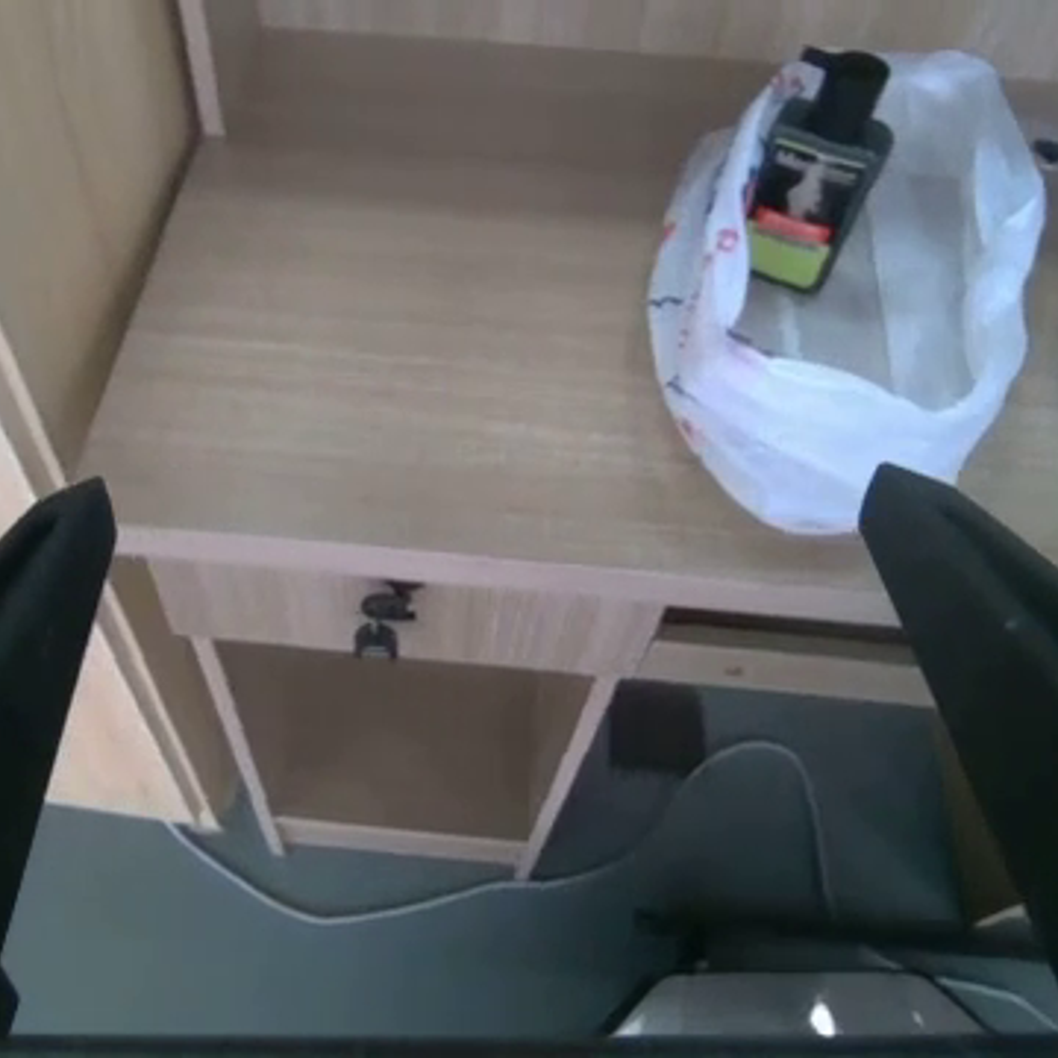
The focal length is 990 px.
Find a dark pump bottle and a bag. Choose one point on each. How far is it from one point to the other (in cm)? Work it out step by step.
Dark pump bottle: at (827, 142), depth ≈ 52.7 cm
Bag: at (827, 383), depth ≈ 43.2 cm
Gap in the image plane ≈ 15.4 cm
Depth gap = 52.7 - 43.2 = 9.5 cm
Distance = √(gap in the image plane² + depth gap²) = √(15.4² + 9.5²) = 18.1 cm
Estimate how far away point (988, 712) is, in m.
0.103
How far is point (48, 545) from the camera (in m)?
0.113
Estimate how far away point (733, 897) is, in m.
1.104
